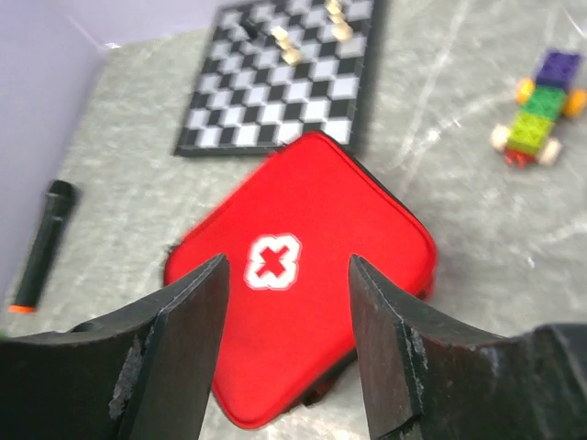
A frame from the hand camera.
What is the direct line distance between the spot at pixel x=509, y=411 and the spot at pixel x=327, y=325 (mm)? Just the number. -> 280
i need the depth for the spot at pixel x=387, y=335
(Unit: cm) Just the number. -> 8.0
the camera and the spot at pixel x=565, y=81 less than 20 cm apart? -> no
